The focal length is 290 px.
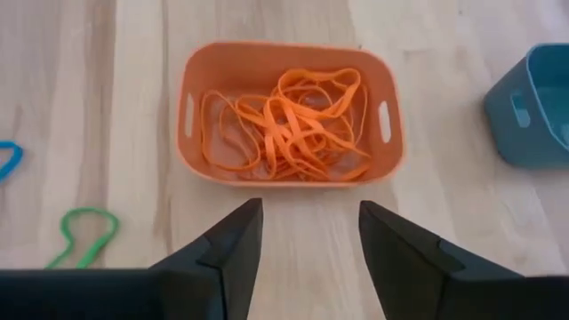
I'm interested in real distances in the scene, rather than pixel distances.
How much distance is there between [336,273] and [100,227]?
0.18 meters

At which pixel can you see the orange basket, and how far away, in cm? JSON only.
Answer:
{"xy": [289, 110], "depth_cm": 22.0}

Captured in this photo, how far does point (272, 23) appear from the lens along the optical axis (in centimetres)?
29.1

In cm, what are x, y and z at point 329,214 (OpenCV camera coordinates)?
(3.6, 4.4, 23.9)

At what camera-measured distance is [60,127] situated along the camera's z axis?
0.766 ft

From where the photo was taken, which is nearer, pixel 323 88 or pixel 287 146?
pixel 287 146

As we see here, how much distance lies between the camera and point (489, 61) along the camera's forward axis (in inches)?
12.20

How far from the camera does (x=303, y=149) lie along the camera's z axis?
218 millimetres

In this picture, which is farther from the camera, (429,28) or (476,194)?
(429,28)

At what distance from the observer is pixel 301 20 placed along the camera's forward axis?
0.972 feet

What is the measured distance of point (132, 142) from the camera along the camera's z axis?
23.7 cm

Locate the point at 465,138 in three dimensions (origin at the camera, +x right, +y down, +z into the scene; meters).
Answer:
(0.174, -0.023, 0.277)

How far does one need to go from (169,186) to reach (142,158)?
0.03 m

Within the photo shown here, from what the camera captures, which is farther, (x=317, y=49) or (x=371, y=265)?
(x=317, y=49)

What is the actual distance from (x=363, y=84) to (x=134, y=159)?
197 mm

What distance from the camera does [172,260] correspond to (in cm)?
6.1

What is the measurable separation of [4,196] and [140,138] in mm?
103

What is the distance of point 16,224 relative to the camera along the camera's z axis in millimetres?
208
